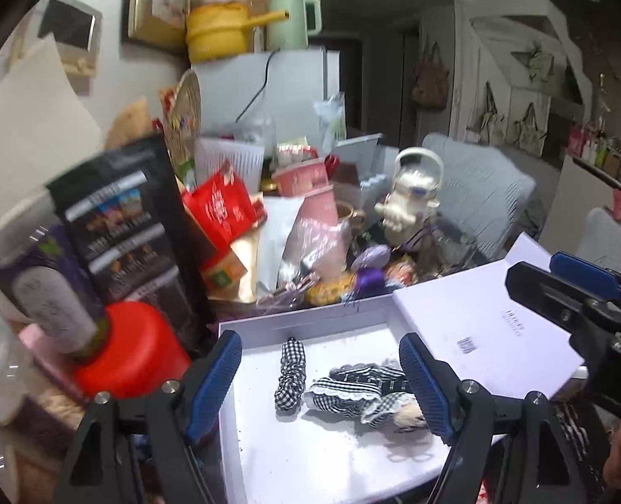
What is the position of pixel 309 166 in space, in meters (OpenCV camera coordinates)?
(-0.001, -0.123, 0.355)

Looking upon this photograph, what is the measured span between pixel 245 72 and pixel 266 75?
0.07 metres

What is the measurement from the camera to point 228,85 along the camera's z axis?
2.293 ft

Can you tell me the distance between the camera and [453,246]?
1.083 feet

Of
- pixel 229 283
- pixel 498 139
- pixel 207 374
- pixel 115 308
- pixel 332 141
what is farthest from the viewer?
pixel 498 139

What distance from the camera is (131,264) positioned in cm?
20.3

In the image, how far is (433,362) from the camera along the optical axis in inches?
3.33

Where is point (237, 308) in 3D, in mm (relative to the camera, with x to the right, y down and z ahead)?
(-92, 71, 310)

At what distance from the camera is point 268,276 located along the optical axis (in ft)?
1.09

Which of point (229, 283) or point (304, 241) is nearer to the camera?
point (229, 283)

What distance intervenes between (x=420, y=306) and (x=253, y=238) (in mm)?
243

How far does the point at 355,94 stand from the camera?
3185 millimetres

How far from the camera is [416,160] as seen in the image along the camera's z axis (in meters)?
0.42

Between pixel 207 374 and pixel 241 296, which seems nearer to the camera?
pixel 207 374

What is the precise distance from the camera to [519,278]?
0.292ft

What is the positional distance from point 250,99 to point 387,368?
861mm

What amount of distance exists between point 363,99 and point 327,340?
3.81 meters

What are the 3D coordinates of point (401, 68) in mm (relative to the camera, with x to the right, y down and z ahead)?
(1042, -2188, 2333)

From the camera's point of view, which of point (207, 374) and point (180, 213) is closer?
point (207, 374)

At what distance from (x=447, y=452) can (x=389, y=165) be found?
61.2 cm

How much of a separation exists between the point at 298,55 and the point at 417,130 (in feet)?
6.25

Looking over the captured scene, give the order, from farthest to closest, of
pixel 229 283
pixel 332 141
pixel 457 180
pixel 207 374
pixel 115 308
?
pixel 457 180
pixel 332 141
pixel 229 283
pixel 115 308
pixel 207 374

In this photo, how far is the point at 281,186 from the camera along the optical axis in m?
0.37
